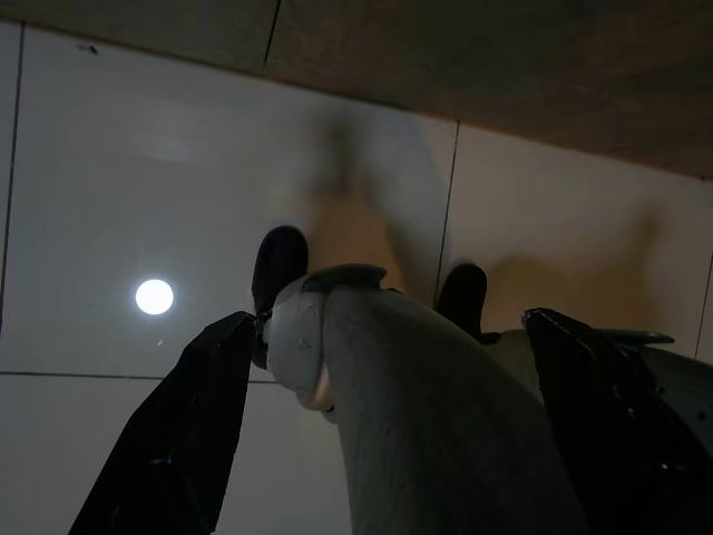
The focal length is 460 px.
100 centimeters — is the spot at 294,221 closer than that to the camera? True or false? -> True.
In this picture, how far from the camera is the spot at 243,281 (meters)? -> 0.580 meters.
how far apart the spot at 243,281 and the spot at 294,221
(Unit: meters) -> 0.102 meters.
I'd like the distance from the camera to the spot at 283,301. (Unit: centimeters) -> 29.2 centimeters.
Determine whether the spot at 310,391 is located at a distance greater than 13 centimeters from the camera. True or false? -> True.
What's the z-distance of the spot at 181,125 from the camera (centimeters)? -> 54.0 centimeters.
